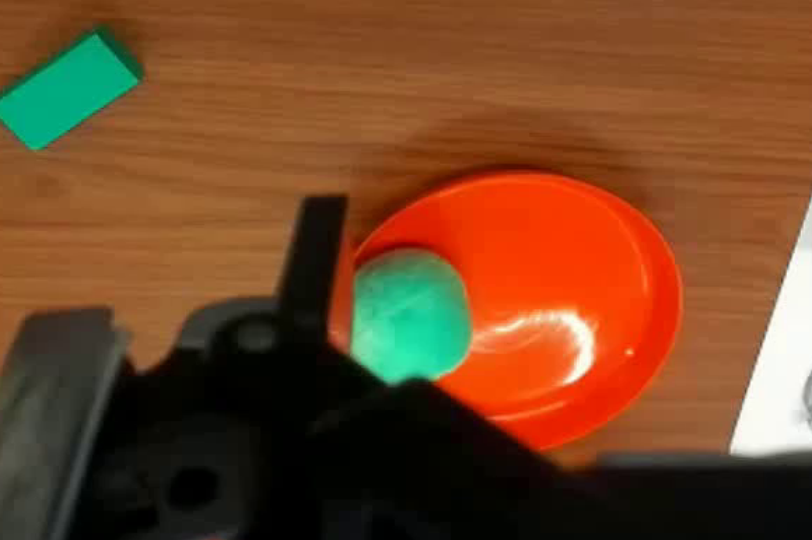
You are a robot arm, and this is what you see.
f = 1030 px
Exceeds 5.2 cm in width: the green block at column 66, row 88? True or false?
false

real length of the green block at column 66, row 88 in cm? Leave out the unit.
7

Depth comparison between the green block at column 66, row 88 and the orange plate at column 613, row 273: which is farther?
orange plate

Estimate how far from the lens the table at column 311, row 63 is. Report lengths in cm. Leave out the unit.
46

